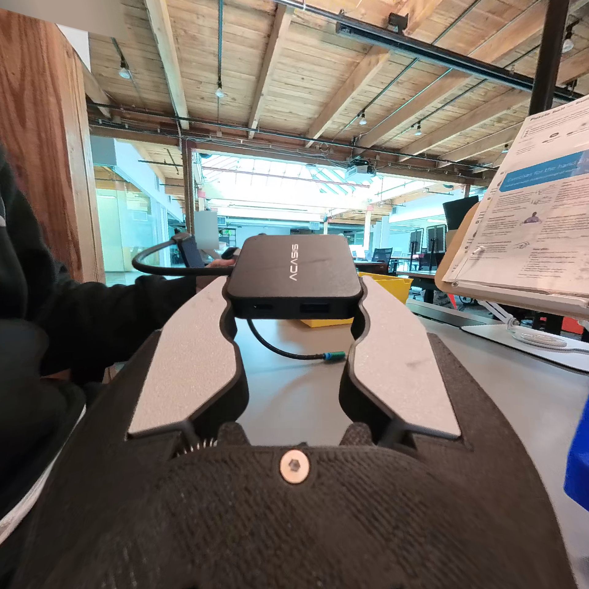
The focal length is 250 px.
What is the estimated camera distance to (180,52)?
127.25 inches

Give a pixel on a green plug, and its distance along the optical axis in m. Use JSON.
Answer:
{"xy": [333, 355], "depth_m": 0.368}

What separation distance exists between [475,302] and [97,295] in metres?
5.018

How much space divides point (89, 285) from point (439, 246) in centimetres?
317.0

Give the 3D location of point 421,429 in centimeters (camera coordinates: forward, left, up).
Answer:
(6.1, -3.1, -3.3)

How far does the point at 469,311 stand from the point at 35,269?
4.722 metres

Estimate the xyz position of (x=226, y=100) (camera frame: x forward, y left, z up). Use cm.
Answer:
(418.9, 114.7, 329.5)

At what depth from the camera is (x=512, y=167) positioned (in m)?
0.530

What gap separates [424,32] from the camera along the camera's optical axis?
2856 millimetres

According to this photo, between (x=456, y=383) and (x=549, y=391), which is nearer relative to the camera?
(x=456, y=383)

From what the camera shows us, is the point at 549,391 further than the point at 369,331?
Yes

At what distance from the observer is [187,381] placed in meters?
0.072

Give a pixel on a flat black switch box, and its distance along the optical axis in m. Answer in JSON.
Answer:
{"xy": [293, 271], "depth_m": 0.119}

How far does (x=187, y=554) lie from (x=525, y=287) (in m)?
0.533

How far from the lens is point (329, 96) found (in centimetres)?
405.3

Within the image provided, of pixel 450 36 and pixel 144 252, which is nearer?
pixel 144 252

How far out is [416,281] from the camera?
2.384 meters

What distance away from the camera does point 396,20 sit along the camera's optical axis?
2.461m

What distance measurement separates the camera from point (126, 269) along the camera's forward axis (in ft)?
16.130
